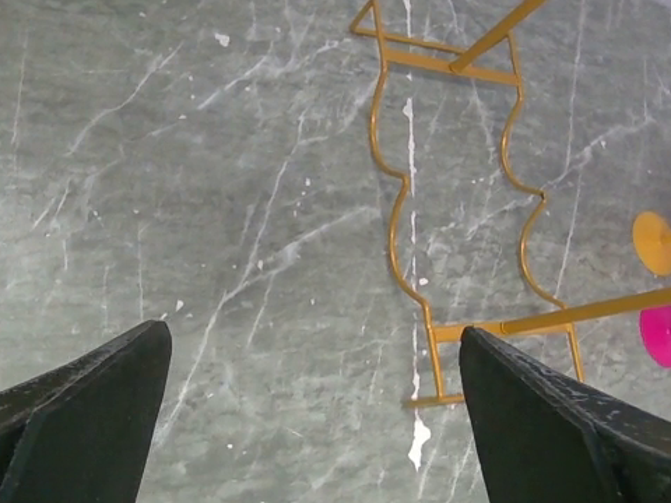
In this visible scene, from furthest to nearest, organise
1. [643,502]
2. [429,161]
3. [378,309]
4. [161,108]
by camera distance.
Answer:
[429,161] > [378,309] > [161,108] > [643,502]

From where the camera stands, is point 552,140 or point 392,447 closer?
point 392,447

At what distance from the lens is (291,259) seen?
16.49 inches

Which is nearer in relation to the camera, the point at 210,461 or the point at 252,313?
the point at 210,461

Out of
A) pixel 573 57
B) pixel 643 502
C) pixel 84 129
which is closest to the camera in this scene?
pixel 643 502

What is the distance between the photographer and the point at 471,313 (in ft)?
1.577

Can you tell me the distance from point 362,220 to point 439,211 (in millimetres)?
81

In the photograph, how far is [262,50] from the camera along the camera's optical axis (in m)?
0.458

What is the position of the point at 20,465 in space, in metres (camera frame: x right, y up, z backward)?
(-0.044, -0.030, -0.073)

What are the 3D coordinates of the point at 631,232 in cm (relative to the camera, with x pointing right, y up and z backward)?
(32.5, 2.0, -60.8)

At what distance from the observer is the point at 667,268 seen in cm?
61.6

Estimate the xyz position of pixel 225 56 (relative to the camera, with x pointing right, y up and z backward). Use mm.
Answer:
(-88, 157, -441)

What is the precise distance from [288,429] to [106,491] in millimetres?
286

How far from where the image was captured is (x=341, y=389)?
1.339 ft

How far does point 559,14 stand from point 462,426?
50.0 centimetres

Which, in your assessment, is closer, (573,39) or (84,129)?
(84,129)

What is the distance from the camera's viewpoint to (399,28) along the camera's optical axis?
0.535 metres

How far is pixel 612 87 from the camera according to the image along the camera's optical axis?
66.6 cm

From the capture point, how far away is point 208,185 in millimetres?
406

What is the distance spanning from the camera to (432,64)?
0.535m

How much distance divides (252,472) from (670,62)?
2.435ft

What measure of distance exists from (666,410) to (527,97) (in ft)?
1.160

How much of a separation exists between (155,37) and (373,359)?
0.986ft
